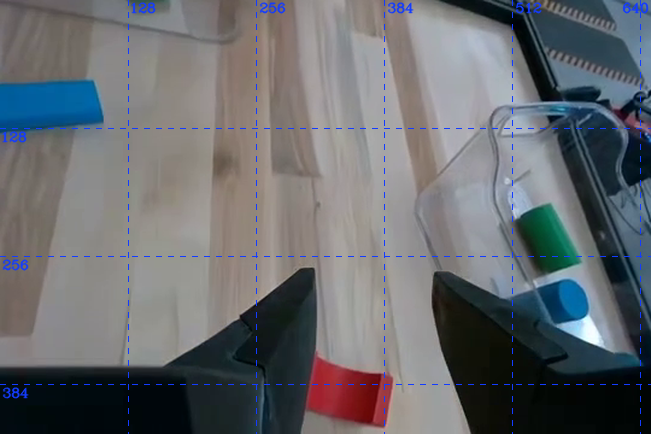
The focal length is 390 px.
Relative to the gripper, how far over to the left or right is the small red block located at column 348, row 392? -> 0.3 inches left
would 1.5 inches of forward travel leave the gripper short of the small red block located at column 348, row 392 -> yes
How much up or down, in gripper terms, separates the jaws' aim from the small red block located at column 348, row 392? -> 5.1 inches down
